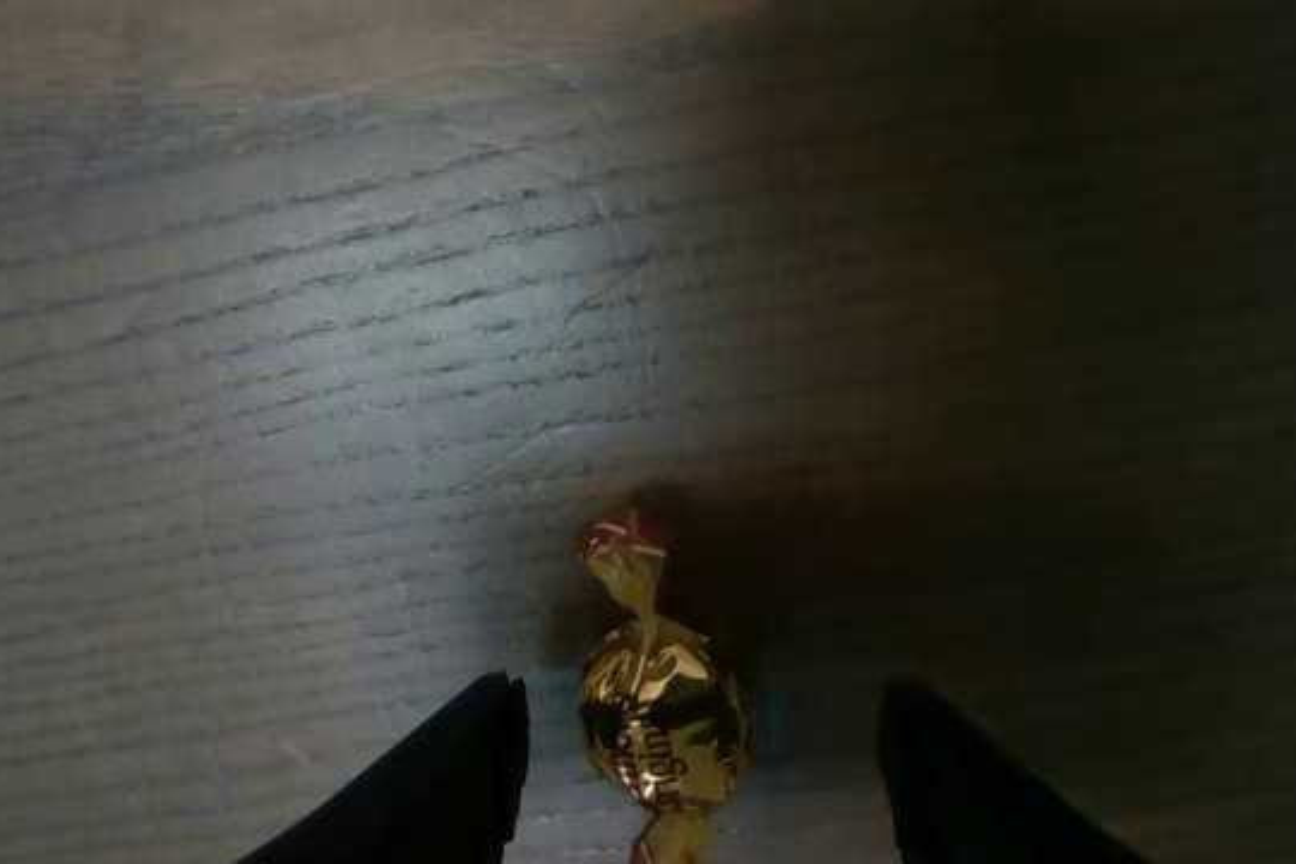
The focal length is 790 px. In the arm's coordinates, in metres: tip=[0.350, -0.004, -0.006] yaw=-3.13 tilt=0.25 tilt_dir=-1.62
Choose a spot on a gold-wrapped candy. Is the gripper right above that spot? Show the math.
Gold-wrapped candy: pixel (661, 711)
Where the gripper would land: (715, 680)
Error right in the picture ≈ -0.007 m
Error up in the picture ≈ -0.001 m
Picture right, in the arm's axes = (cos(yaw), sin(yaw)) = (cos(-3.13), sin(-3.13)) = (-1.000, -0.012)
Picture up, in the arm's axes = (-sin(yaw), cos(yaw)) = (0.012, -1.000)
Move = error right × picture right + error up × picture up = -0.007 × (-1.000, -0.012) + (-0.001) × (0.012, -1.000) = (0.007, 0.001) m
Target = tip + move = (0.350, -0.004) + (0.007, 0.001) = (0.357, -0.003) m
Distance to move = √(0.007² + 0.001²) = 0.007 m
Lined up (within 0.02 m)? 0.007 < 0.02, so yes
